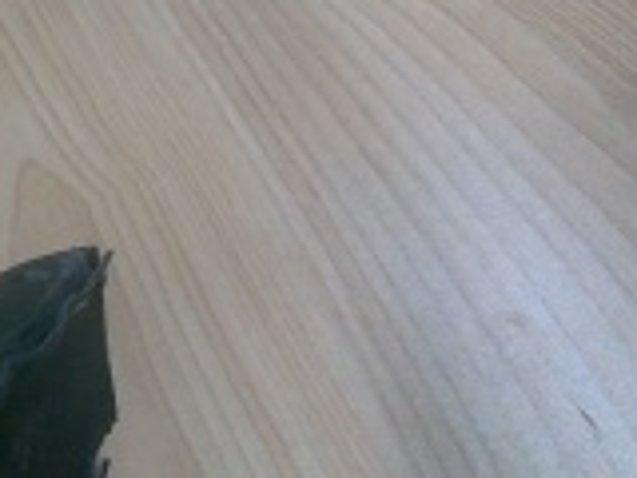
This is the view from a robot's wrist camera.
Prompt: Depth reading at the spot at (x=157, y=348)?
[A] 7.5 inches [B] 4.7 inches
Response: A

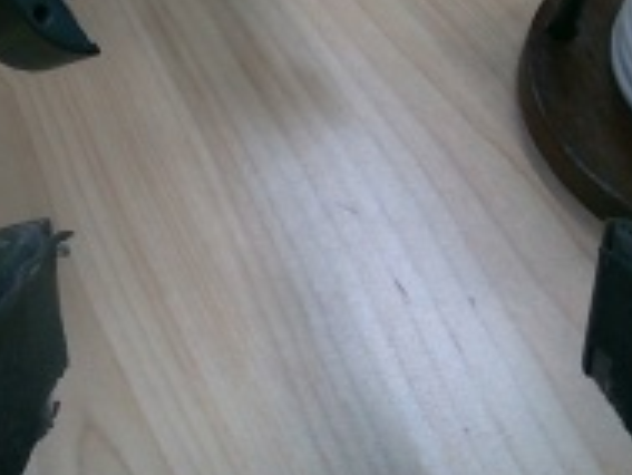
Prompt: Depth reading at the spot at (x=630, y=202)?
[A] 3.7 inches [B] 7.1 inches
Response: B

